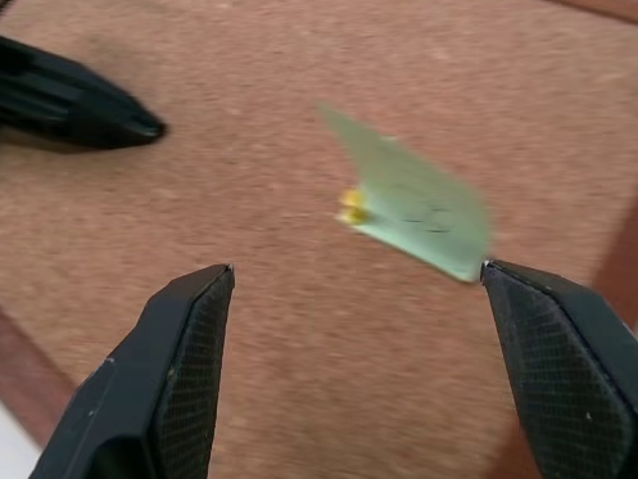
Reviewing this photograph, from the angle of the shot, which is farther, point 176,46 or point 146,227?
point 176,46

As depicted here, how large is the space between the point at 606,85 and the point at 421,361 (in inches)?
5.80

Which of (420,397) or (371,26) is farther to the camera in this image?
(371,26)

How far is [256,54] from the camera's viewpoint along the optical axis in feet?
0.796

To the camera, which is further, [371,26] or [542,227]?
[371,26]

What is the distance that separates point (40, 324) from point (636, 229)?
0.669 feet

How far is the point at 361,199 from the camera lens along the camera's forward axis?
18.4cm

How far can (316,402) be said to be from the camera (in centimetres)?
14.7

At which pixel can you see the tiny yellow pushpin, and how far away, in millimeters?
[352, 202], 173 millimeters

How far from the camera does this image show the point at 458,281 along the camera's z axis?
6.51 inches

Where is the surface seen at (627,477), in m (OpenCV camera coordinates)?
(0.037, 0.029, 0.061)

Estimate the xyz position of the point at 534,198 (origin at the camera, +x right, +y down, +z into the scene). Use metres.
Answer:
(0.077, -0.015, 0.181)

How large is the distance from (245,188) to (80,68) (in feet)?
0.295

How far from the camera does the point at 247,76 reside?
0.234 meters

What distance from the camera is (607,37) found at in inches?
8.96

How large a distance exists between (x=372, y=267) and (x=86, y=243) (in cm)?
10.7

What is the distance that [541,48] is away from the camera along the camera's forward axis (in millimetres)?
227

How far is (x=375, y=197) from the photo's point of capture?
180 mm
